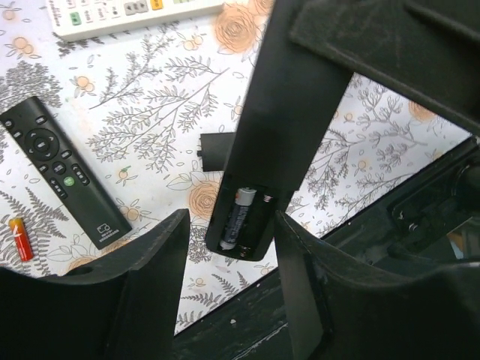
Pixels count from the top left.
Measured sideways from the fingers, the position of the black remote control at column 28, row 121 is 183 mm to the left.
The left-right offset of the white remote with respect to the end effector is 131 mm to the left.
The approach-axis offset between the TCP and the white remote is 179 mm.
